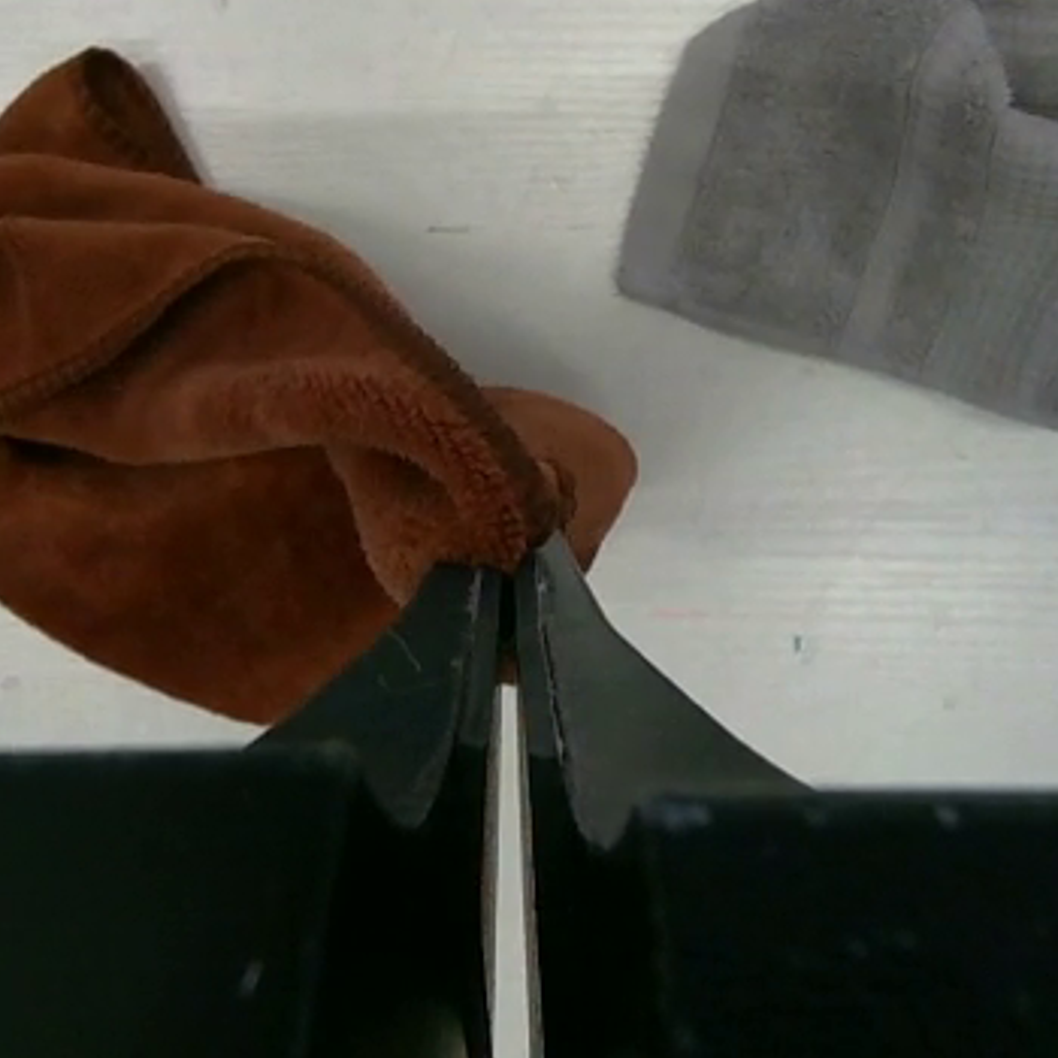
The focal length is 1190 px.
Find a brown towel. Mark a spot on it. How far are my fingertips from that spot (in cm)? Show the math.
Where the fingertips would meet: at (508, 552), depth ≈ 14.9 cm
Brown towel: at (55, 367), depth ≈ 26.6 cm
Ahead = object depth − fingertip depth = 26.6 − 14.9 = 11.7 cm
Right of the fingertips ≈ -10.3 cm
Down from the fingertips ≈ -2.7 cm
Distance = √(ahead² + right² + down²) = √(11.7² + (-10.3)² + (-2.7)²) = 15.8 cm
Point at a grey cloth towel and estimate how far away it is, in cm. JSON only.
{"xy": [1035, 179], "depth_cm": 25.3}
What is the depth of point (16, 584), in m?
0.297
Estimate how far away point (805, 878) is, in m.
0.032
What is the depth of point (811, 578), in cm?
31.2
